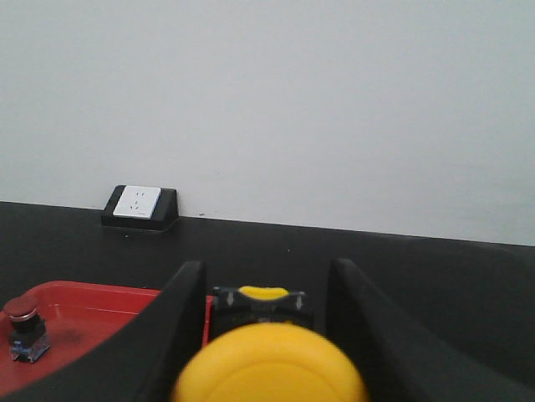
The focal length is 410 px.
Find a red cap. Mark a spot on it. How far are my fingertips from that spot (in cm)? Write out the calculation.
Where the fingertips would meet: at (268, 292), depth ≈ 12.0 cm
Red cap: at (21, 309), depth ≈ 50.8 cm
Ahead = object depth - fingertip depth = 50.8 - 12.0 = 38.8 cm
Right of the fingertips ≈ -30.1 cm
Down from the fingertips ≈ 11.6 cm
Total distance = sqrt(ahead^2 + right^2 + down^2) = sqrt(38.8^2 + (-30.1)^2 + 11.6^2) = 50.5 cm
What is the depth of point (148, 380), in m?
0.071
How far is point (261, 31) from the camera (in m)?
0.812
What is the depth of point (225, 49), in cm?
83.6
